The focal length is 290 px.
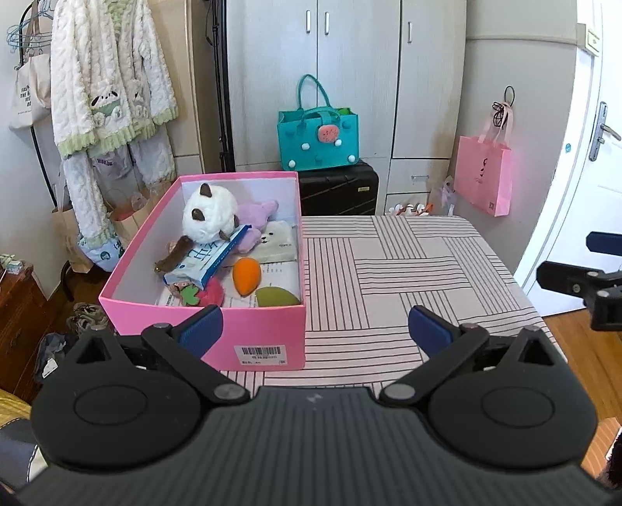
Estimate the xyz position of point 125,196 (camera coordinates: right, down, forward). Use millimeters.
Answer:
(-937, -220, 1225)

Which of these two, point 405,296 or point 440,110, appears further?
point 440,110

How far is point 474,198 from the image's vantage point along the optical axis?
3.329 feet

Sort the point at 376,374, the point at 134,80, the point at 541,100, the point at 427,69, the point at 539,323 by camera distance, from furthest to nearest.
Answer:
the point at 427,69 > the point at 134,80 > the point at 541,100 > the point at 539,323 > the point at 376,374

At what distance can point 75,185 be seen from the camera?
649 mm

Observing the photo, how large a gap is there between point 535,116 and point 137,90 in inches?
53.58

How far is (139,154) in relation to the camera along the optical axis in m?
1.004

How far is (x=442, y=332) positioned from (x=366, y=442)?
5.8cm

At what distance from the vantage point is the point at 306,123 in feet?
3.004

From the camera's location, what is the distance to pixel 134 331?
23.3 centimetres

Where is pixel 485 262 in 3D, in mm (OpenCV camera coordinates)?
(296, 37, 435)

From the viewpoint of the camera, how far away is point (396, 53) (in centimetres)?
95.1

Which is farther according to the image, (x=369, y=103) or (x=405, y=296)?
(x=369, y=103)

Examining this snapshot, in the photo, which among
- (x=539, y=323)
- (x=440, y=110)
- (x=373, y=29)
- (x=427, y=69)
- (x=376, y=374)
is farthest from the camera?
(x=440, y=110)

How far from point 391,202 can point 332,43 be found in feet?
2.580

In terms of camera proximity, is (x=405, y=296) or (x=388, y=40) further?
(x=388, y=40)

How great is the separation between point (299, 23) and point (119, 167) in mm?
996

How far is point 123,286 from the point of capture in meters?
0.257

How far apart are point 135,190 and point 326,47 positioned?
1079 millimetres

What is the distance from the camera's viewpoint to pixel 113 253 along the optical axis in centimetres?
101.8

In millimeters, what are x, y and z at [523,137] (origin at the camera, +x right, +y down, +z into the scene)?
(730, -357, 764)

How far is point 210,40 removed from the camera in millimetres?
1030

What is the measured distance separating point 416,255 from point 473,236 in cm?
15.5
